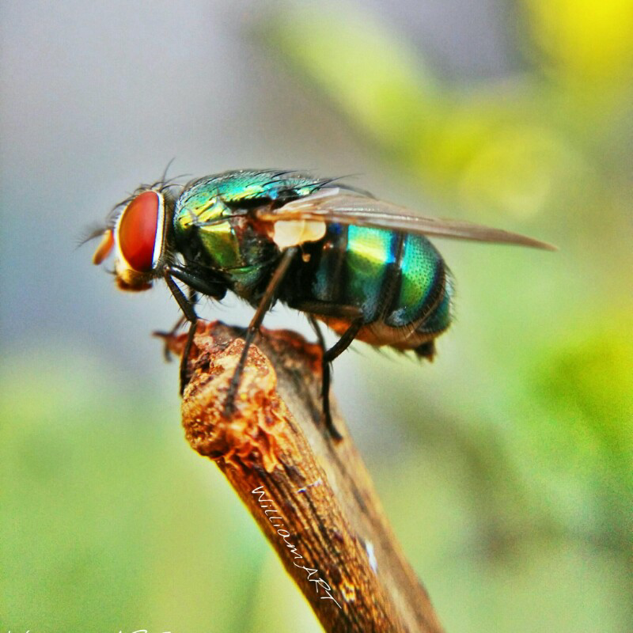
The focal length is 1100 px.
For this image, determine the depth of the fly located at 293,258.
About 2.7 cm
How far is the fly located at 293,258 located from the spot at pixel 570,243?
About 1.1 cm
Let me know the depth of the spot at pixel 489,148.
About 3.5 cm
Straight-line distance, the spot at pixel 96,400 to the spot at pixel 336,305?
About 0.9 cm
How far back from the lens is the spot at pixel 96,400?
About 3.3 cm
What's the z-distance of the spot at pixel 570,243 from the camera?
About 3.4 cm
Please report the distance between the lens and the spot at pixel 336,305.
About 2.7 cm
